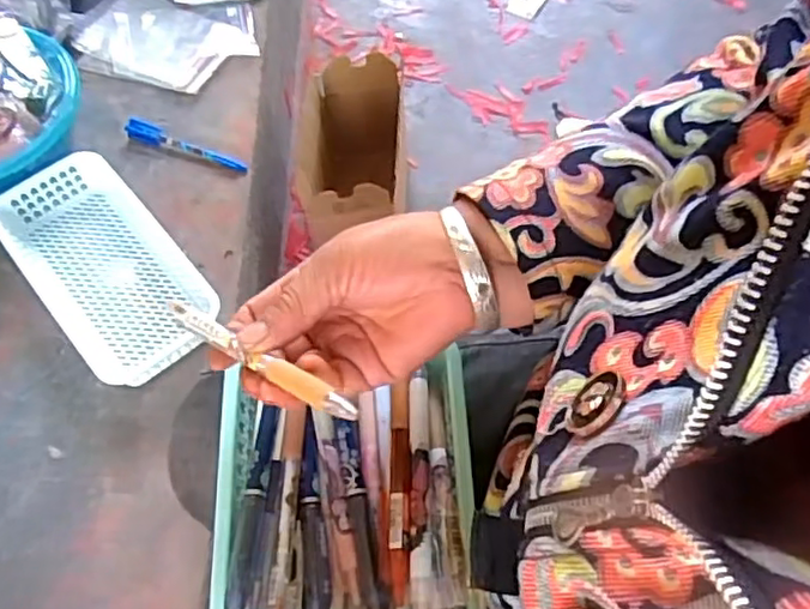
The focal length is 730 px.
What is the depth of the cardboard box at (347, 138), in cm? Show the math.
Opposite edges: (337, 57), (337, 234)
True span across the view: about 23.2 cm
Apparent span = 234 - 57 = 177 px
Distance from the camera = focal length * true span / apparent span = 730 * 23.2 / 177 = 95.7 cm
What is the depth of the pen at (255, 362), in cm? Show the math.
Opposite edges: (169, 309), (358, 417)
True span across the view: about 9.6 cm
Apparent span = sqrt((358 - 169)^2 + (417 - 309)^2) = 218 px
Distance from the camera = focal length * true span / apparent span = 730 * 9.6 / 218 = 32.1 cm
